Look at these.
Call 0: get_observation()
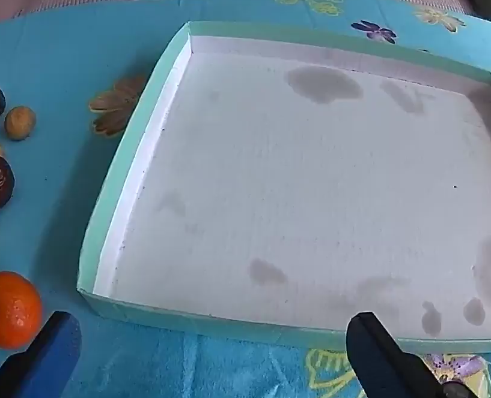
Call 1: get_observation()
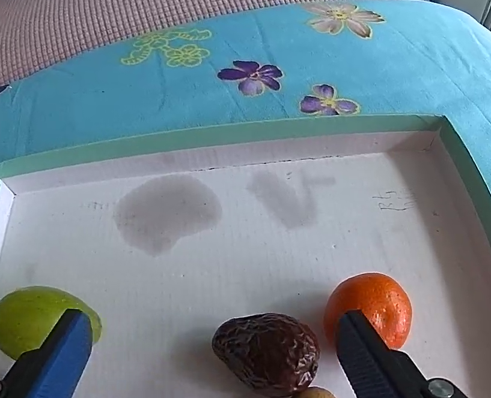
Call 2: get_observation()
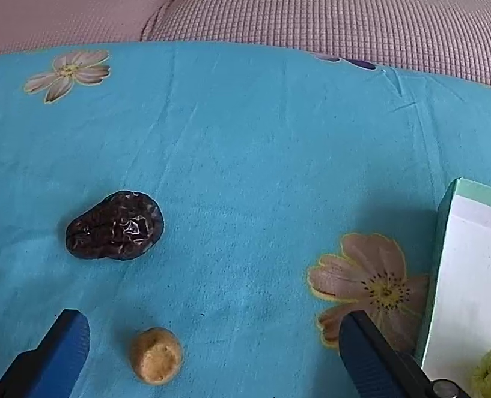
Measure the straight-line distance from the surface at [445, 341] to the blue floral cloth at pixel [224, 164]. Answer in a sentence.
It's about 16.8 cm.
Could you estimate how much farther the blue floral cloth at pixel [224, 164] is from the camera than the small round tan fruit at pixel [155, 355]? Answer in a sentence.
The gap is 8.6 cm.
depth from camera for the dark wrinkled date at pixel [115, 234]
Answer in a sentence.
The camera is 18.3 cm from the dark wrinkled date at pixel [115, 234].
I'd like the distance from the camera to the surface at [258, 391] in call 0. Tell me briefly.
Close to 14.8 cm.
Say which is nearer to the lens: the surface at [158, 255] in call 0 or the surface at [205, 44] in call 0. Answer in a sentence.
The closer one is the surface at [158, 255] in call 0.
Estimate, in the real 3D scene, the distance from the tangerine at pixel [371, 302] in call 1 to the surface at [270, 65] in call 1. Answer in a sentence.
The distance is about 20.8 cm.
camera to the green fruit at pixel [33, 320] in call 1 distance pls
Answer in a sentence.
That's 13.4 cm.
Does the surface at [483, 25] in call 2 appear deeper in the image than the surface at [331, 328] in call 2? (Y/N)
Y
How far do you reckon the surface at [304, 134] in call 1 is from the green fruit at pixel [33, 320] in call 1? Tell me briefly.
Around 17.3 cm.
